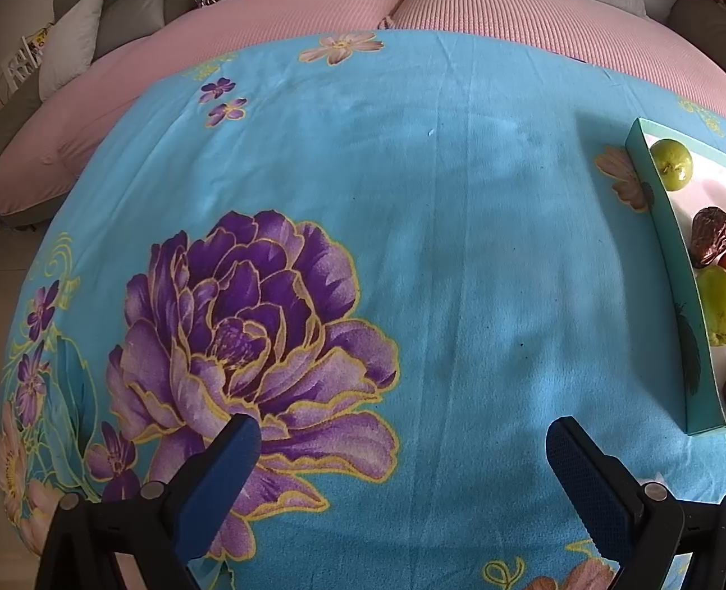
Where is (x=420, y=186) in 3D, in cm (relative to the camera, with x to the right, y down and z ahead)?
(3.4, -6.5, 19.8)

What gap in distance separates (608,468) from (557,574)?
0.089 metres

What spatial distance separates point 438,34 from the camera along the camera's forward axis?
0.293 metres

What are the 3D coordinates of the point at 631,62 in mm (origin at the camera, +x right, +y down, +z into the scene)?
(348, -331, 280)

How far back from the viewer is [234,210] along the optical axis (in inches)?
8.23

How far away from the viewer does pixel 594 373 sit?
13.6 cm

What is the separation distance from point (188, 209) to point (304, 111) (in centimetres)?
12.0

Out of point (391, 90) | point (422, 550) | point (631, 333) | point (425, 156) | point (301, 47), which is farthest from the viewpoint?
point (301, 47)

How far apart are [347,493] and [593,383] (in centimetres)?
12.5

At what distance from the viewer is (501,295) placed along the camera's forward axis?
0.525ft

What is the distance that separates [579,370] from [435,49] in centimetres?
32.0

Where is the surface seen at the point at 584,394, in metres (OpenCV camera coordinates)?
(0.103, 0.046, 0.133)

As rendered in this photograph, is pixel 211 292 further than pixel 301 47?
No

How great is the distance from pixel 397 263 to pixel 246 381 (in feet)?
0.314

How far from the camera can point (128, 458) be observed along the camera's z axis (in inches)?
5.79

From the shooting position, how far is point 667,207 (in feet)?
0.476

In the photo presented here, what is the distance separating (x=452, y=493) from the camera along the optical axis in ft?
0.404

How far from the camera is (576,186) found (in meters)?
0.188

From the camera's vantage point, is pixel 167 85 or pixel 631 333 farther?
pixel 167 85

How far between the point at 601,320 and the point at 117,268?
0.306 meters

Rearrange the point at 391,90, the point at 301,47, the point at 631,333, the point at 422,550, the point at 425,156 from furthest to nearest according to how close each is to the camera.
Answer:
the point at 301,47 → the point at 391,90 → the point at 425,156 → the point at 631,333 → the point at 422,550

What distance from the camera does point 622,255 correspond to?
16.1 centimetres

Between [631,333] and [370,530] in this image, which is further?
[631,333]
